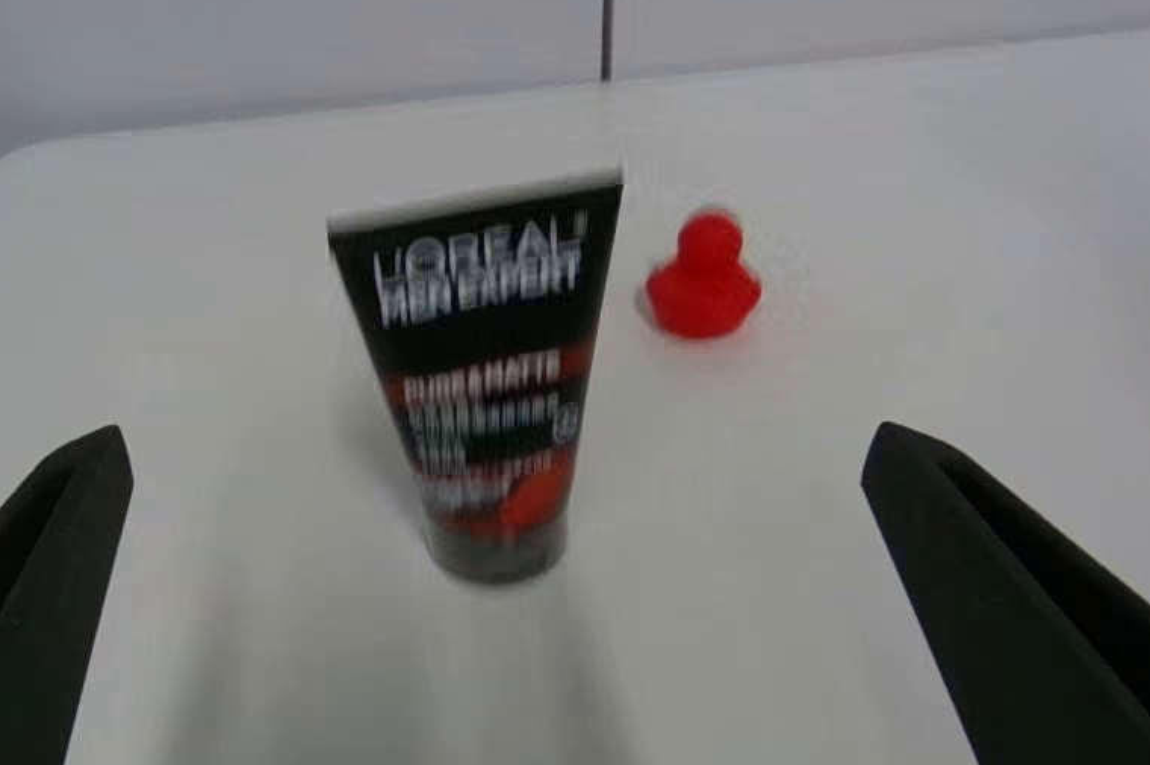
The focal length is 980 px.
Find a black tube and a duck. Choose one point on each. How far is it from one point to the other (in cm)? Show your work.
Black tube: pixel (489, 381), depth ≈ 27.2 cm
Duck: pixel (704, 277), depth ≈ 39.5 cm
Gap in the image plane ≈ 11.0 cm
Depth gap = 39.5 − 27.2 = 12.3 cm
Total distance = √(gap in the image plane² + depth gap²) = √(11.0² + 12.3²) = 16.5 cm
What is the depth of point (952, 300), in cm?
41.2
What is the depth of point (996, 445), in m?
0.35
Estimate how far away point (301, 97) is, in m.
0.60
